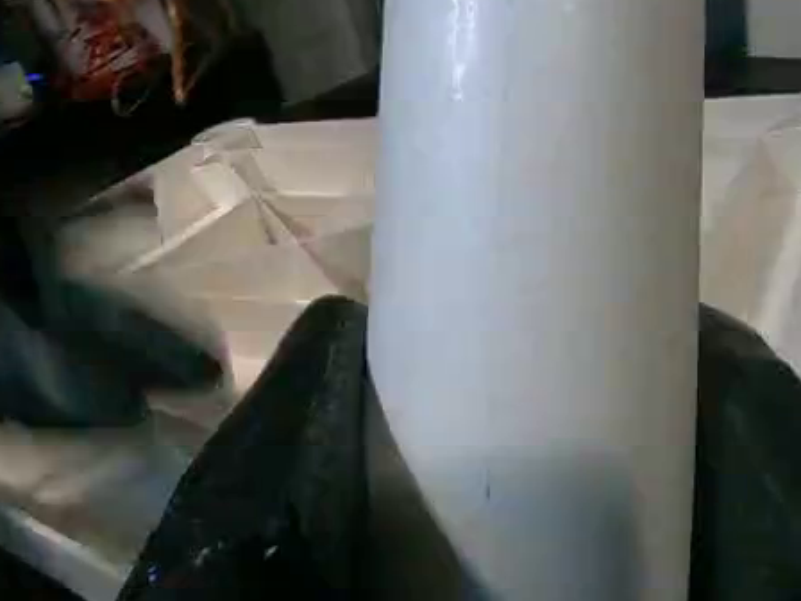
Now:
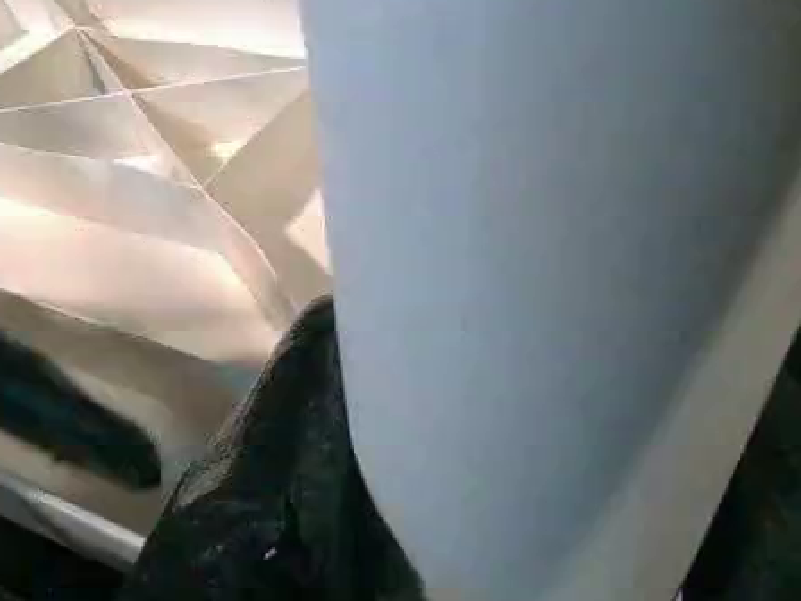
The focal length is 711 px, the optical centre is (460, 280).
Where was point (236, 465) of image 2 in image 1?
on the gripper
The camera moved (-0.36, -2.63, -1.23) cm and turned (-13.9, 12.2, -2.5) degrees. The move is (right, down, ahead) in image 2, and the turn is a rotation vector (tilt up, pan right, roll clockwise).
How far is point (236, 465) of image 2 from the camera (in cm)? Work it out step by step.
In image 1: it moves with the camera, so can't triangulate
Estimated depth ≈ 6.4 cm
